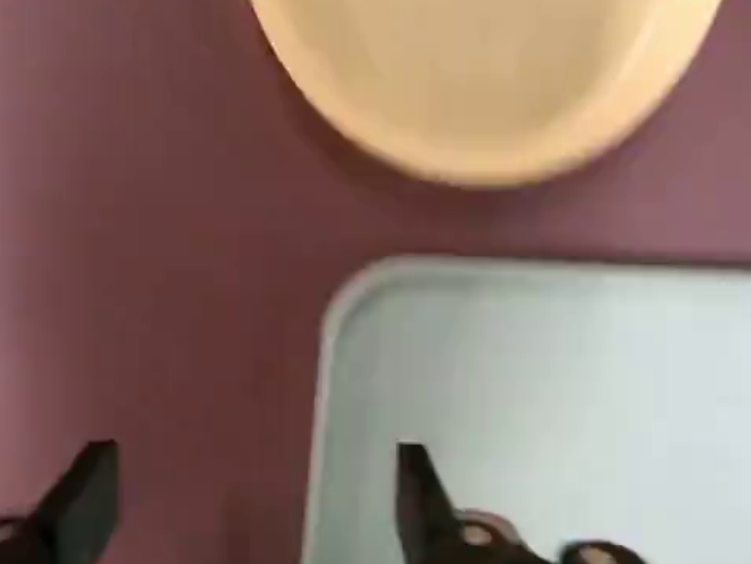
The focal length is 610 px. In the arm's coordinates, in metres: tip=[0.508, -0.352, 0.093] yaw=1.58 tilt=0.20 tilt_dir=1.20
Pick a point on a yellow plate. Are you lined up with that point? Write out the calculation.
Yellow plate: at (486, 32)
Going straight down, the gripper lands at: (232, 341)
Gap right in the image ≈ 0.102 m
Gap up in the image ≈ 0.122 m
Image right, in the arm's axes = (cos(yaw), sin(yaw)) = (cos(1.58), sin(1.58)) = (-0.009, 1.000)
Image up, in the arm's axes = (-sin(yaw), cos(yaw)) = (-1.000, -0.009)
Move = gap right × image right + gap up × image up = 0.102 × (-0.009, 1.000) + 0.122 × (-1.000, -0.009) = (-0.123, 0.101) m
New position = tip + move = (0.508, -0.352) + (-0.123, 0.101) = (0.385, -0.251) m
Length of the move = √((-0.123)² + 0.101²) = 0.159 m
Lined up (within 0.02 m)? 0.159 ≥ 0.02, so no
